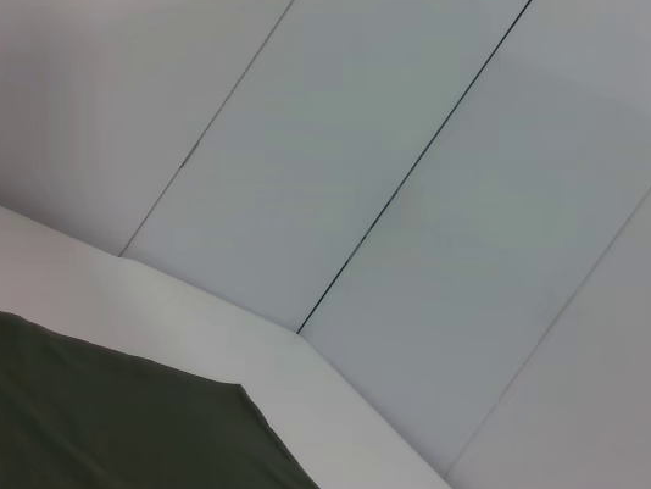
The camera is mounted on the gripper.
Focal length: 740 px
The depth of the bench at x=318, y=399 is 104.2 cm.
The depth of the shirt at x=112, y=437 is 57.0 cm.
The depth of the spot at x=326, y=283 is 133.4 cm.
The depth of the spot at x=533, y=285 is 111.7 cm.
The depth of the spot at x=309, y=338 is 133.0 cm.
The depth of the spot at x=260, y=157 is 114.1 cm.
